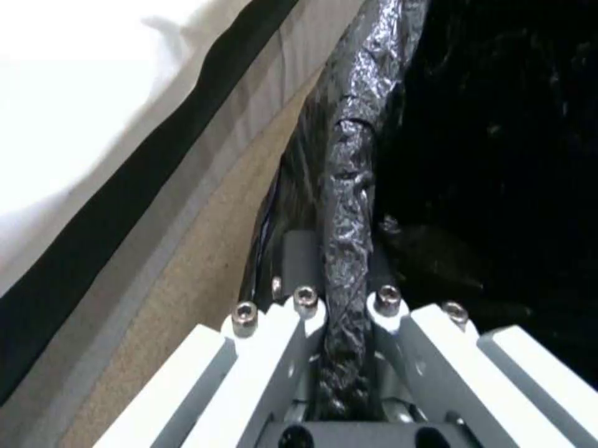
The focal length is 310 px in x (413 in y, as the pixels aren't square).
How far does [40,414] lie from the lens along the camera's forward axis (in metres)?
0.35

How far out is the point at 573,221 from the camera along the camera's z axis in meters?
0.20

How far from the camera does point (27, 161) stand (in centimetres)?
13.9

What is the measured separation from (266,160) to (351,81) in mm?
485

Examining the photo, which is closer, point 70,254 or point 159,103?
point 159,103

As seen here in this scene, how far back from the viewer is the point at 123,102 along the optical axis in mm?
173

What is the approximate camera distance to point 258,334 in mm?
82

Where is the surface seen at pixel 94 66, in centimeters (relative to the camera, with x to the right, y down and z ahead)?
(-10.5, -6.0, 15.4)

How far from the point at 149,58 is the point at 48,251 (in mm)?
135

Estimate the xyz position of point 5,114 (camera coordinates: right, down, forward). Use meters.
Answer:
(-0.125, -0.034, 0.128)

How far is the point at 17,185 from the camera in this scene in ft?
0.45

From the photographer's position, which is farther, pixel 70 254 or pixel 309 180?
pixel 70 254

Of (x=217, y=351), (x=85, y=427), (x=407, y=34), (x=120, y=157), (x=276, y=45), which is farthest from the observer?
(x=276, y=45)

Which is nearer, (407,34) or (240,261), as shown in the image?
(407,34)

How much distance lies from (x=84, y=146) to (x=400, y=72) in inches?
6.27

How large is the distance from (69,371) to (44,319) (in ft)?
0.61

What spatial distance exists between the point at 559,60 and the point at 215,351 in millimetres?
226

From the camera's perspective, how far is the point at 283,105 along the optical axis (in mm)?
634

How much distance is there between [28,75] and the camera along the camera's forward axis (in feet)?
0.43

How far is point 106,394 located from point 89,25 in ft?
1.32

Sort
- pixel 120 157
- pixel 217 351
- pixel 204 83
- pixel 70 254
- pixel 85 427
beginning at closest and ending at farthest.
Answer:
pixel 217 351
pixel 120 157
pixel 70 254
pixel 204 83
pixel 85 427

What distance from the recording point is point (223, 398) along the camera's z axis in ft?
0.22

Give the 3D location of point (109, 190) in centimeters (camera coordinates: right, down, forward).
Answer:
(-15.8, -2.0, 25.2)
